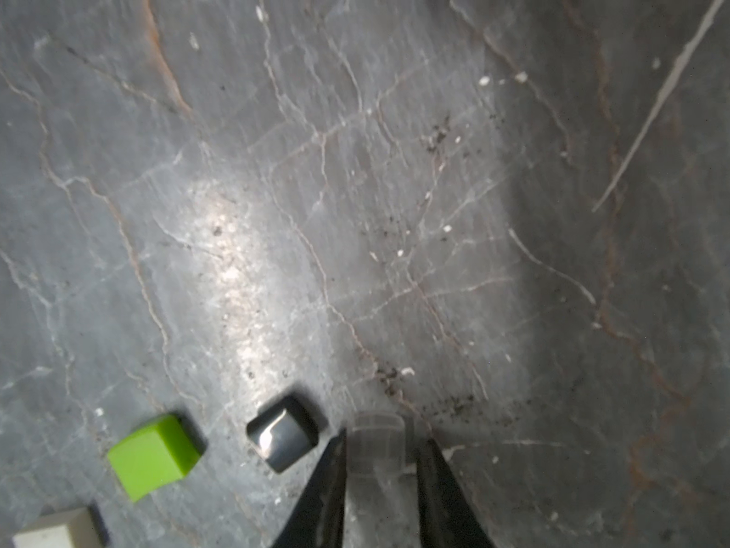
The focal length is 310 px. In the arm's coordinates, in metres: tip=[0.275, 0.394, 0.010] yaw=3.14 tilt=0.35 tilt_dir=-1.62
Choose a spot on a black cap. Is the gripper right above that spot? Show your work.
Black cap: pixel (284, 436)
Where the gripper would land: (389, 450)
Gap right in the image ≈ -0.031 m
Gap up in the image ≈ 0.007 m
Image right, in the arm's axes = (cos(yaw), sin(yaw)) = (cos(3.14), sin(3.14)) = (-1.000, 0.002)
Image up, in the arm's axes = (-sin(yaw), cos(yaw)) = (-0.002, -1.000)
Move = gap right × image right + gap up × image up = -0.031 × (-1.000, 0.002) + 0.007 × (-0.002, -1.000) = (0.031, -0.007) m
Target = tip + move = (0.275, 0.394) + (0.031, -0.007) = (0.306, 0.387) m
Length of the move = √(0.031² + (-0.007)²) = 0.032 m
Lined up (within 0.02 m)? 0.032 ≥ 0.02, so no
